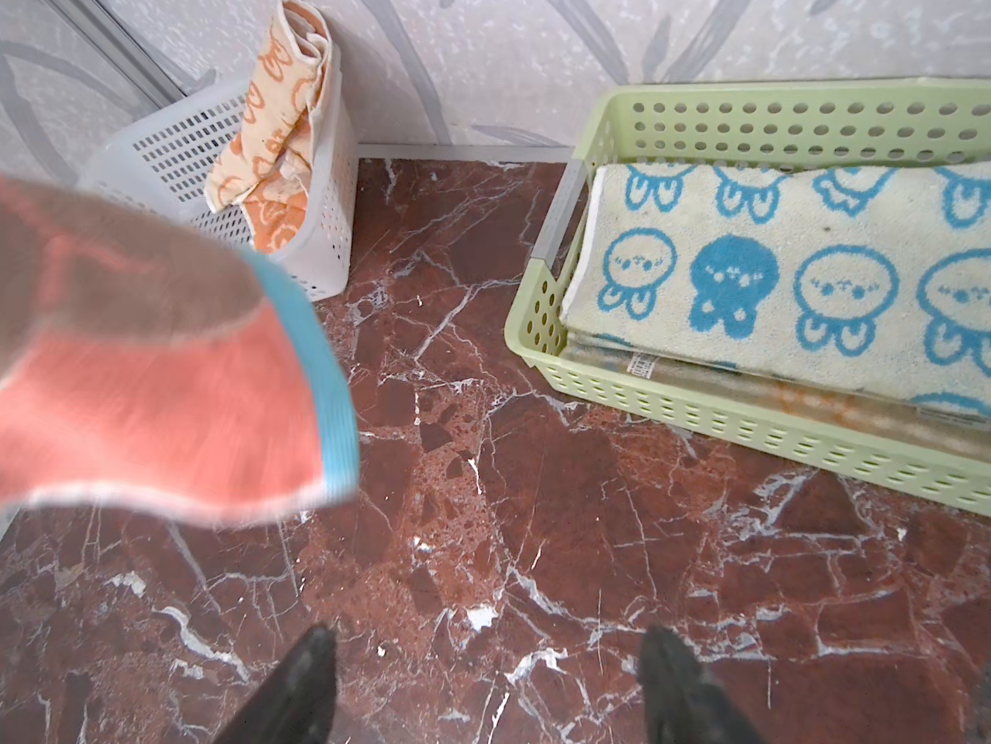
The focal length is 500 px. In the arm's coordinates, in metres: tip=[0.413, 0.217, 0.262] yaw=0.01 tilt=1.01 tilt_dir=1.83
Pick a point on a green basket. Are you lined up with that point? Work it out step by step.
Green basket: at (787, 447)
Spot straight below the gripper: (626, 648)
Offset right in the image ≈ 0.108 m
Offset up in the image ≈ 0.096 m
Image right, in the arm's axes = (cos(yaw), sin(yaw)) = (cos(0.01), sin(0.01)) = (1.000, 0.010)
Image up, in the arm's axes = (-sin(yaw), cos(yaw)) = (-0.010, 1.000)
Move = offset right × image right + offset up × image up = 0.108 × (1.000, 0.010) + 0.096 × (-0.010, 1.000) = (0.107, 0.097) m
Target = tip + move = (0.413, 0.217) + (0.107, 0.097) = (0.520, 0.314) m
Distance to move = √(0.107² + 0.097²) = 0.144 m
Lined up (within 0.02 m)? 0.144 ≥ 0.02, so no
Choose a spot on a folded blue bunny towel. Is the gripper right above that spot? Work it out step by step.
Folded blue bunny towel: at (823, 279)
Spot straight below the gripper: (626, 648)
Offset right in the image ≈ 0.146 m
Offset up in the image ≈ 0.181 m
Image right, in the arm's axes = (cos(yaw), sin(yaw)) = (cos(0.01), sin(0.01)) = (1.000, 0.010)
Image up, in the arm's axes = (-sin(yaw), cos(yaw)) = (-0.010, 1.000)
Move = offset right × image right + offset up × image up = 0.146 × (1.000, 0.010) + 0.181 × (-0.010, 1.000) = (0.144, 0.182) m
Target = tip + move = (0.413, 0.217) + (0.144, 0.182) = (0.557, 0.399) m
Distance to move = √(0.144² + 0.182²) = 0.232 m
Lined up (within 0.02 m)? 0.232 ≥ 0.02, so no
